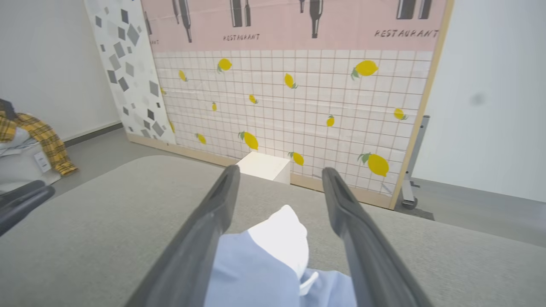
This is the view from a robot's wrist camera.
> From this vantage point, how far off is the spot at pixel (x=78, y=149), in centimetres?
154.6 centimetres
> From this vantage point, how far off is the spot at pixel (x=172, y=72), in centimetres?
110.4 centimetres
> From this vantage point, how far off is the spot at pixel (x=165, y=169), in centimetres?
54.1 centimetres
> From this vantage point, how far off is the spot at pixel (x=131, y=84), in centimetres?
128.7 centimetres
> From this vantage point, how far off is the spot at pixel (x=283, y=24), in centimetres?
76.7 centimetres
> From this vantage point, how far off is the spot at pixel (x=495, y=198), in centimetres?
85.3 centimetres
